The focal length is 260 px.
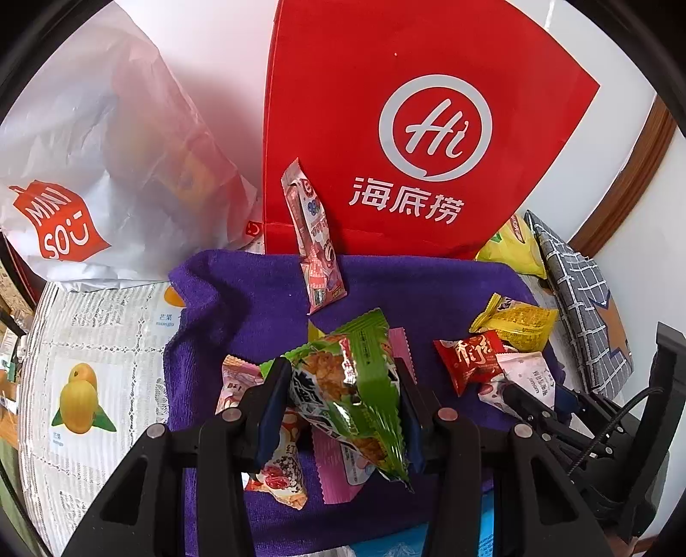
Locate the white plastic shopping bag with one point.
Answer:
(107, 150)

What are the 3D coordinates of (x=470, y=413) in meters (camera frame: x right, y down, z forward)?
(0.114, 0.100, 0.191)

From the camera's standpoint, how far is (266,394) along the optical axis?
8.5 centimetres

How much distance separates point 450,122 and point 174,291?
10.00 inches

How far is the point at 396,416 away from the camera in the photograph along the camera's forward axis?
0.086 metres

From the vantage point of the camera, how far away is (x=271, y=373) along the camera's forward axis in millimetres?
97

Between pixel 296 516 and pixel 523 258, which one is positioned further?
pixel 523 258

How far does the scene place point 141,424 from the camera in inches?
5.44

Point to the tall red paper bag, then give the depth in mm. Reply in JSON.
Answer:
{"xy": [407, 129], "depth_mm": 140}

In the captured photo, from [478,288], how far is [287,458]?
255 millimetres

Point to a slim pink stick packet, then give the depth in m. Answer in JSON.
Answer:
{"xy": [313, 240], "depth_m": 0.166}

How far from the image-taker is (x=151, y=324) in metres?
0.182

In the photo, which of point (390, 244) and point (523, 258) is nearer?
point (390, 244)

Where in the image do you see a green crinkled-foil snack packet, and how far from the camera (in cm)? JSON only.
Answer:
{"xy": [352, 386], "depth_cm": 9.1}

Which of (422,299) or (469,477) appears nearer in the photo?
(469,477)

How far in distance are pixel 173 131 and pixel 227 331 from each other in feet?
0.489

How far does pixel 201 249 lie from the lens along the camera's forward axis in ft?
0.621

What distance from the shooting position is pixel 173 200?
14.3 centimetres

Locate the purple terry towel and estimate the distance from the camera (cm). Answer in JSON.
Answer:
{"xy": [257, 300], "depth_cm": 20.8}

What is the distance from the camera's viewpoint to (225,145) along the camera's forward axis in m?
0.223

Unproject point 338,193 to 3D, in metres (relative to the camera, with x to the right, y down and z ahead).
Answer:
(0.000, -0.077, 0.184)

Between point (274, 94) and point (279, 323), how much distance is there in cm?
16.5

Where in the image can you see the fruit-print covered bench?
(86,343)
